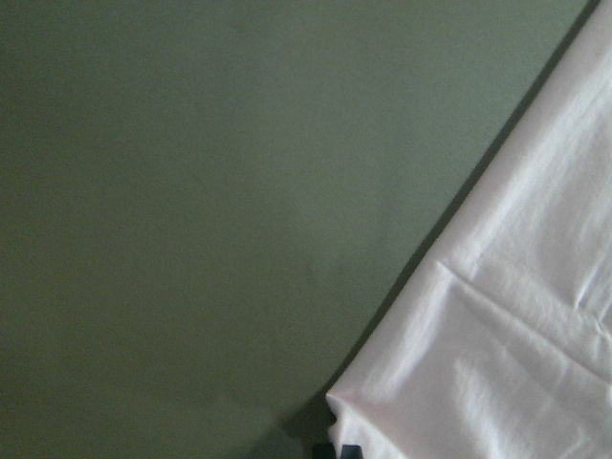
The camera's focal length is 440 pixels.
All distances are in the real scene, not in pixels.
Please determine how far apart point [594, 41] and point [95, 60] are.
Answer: About 22.2 cm.
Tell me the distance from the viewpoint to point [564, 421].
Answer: About 18.8 cm.
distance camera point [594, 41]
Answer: About 20.5 cm.
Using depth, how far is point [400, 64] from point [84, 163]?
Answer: About 13.9 cm.
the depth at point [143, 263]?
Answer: About 17.7 cm.
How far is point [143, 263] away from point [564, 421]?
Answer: About 18.7 cm.
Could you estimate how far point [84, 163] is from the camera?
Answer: About 17.8 cm.
